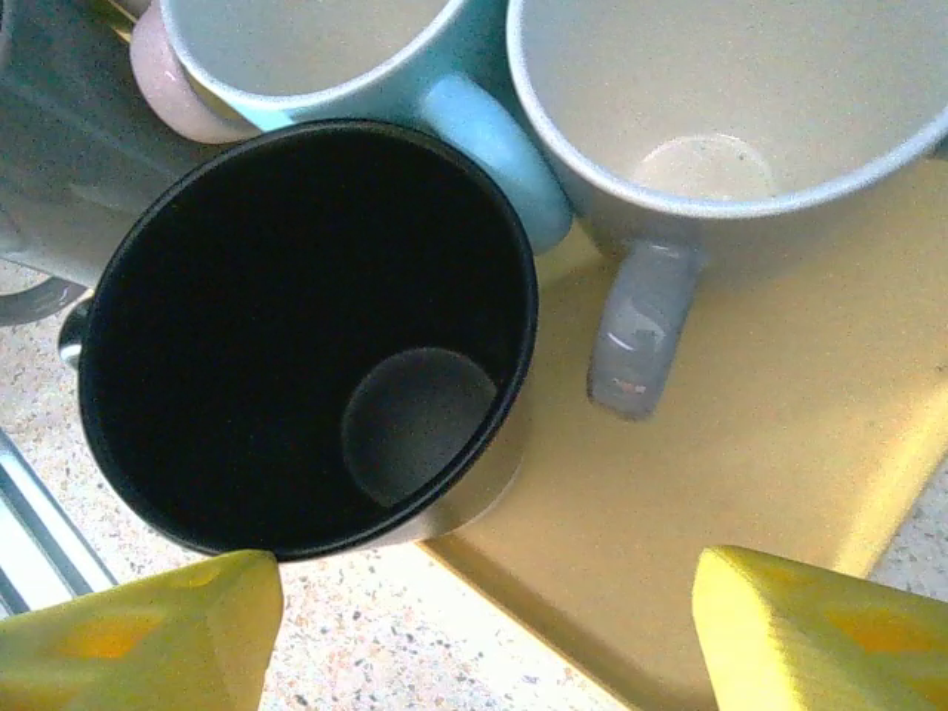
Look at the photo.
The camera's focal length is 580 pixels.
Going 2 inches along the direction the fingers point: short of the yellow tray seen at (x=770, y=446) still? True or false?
true

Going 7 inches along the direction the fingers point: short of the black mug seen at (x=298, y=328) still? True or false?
false

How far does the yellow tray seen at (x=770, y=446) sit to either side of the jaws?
right by 8.7 centimetres

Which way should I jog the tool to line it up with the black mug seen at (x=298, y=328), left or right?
left

